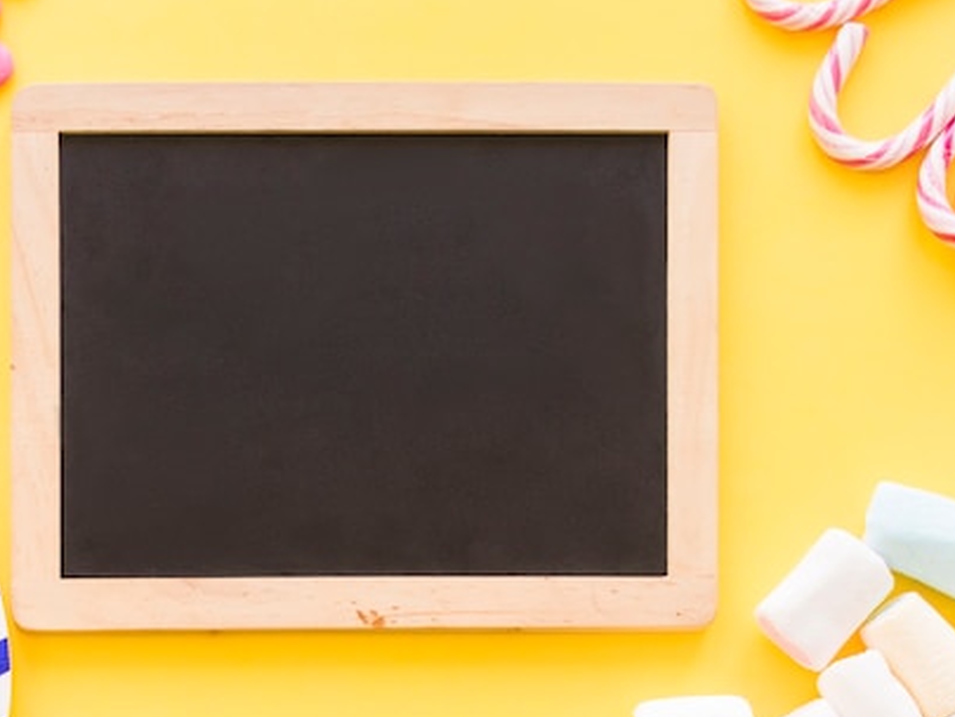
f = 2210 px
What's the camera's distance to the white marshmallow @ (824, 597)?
Its depth is about 67.4cm.
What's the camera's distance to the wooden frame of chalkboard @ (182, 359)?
Its depth is about 67.5cm.
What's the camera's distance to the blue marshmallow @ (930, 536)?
Its depth is about 67.5cm.
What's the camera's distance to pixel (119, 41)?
Its depth is about 68.6cm.
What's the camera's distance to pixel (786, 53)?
Its depth is about 69.1cm.
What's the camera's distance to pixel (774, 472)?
Its depth is about 69.0cm.
